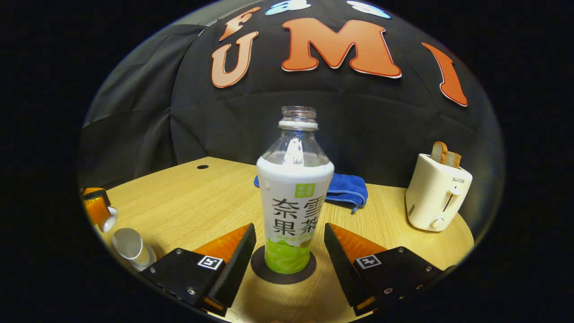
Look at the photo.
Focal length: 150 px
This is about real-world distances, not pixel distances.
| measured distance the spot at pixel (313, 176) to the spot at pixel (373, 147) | 36 cm. |
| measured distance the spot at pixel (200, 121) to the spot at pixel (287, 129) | 68 cm. |
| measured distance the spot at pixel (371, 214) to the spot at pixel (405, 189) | 22 cm. |
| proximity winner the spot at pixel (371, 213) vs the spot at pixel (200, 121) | The spot at pixel (371, 213). |
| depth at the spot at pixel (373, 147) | 35 cm. |
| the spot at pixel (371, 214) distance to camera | 27 cm. |
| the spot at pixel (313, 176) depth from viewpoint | 8 cm. |
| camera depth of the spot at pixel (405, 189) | 35 cm. |
